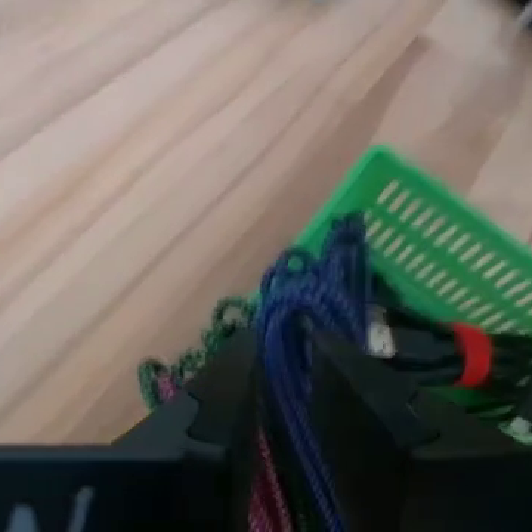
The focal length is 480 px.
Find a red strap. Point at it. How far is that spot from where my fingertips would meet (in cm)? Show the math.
Where the fingertips would meet: at (289, 354), depth ≈ 11.0 cm
Red strap: at (472, 340), depth ≈ 20.4 cm
Forward = object depth − fingertip depth = 20.4 − 11.0 = 9.4 cm
Right of the fingertips ≈ 8.7 cm
Down from the fingertips ≈ 1.1 cm
Straight-line distance = √(forward² + right² + down²) = √(9.4² + 8.7² + 1.1²) = 12.9 cm
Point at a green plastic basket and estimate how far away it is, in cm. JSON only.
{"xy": [469, 275], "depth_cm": 23.7}
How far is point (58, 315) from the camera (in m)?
0.21
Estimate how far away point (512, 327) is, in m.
0.24
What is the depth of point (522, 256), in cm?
21.7
